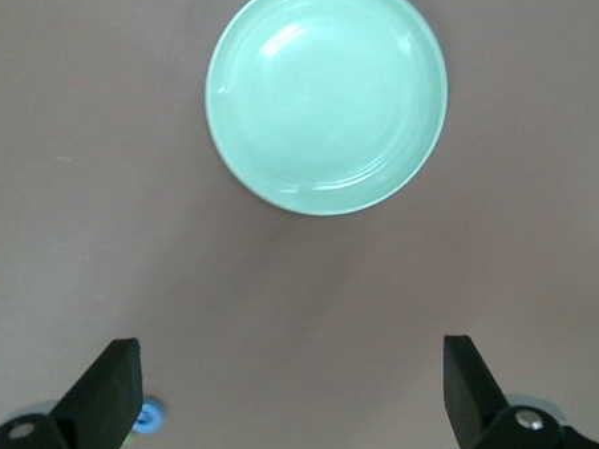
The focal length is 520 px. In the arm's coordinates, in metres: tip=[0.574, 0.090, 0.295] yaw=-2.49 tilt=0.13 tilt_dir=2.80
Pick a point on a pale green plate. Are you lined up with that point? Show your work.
Pale green plate: at (327, 89)
Where the gripper would land: (285, 151)
Error right in the image ≈ 0.038 m
Error up in the image ≈ 0.054 m
Image right, in the arm's axes = (cos(yaw), sin(yaw)) = (cos(-2.49), sin(-2.49)) = (-0.795, -0.606)
Image up, in the arm's axes = (-sin(yaw), cos(yaw)) = (0.606, -0.795)
Move = error right * image right + error up * image up = 0.038 * (-0.795, -0.606) + 0.054 * (0.606, -0.795) = (0.003, -0.066) m
New position = tip + move = (0.574, 0.090) + (0.003, -0.066) = (0.577, 0.024) m
Length of the move = sqrt(0.003^2 + (-0.066)^2) = 0.066 m
Lined up (within 0.02 m)? 0.066 >= 0.02, so no
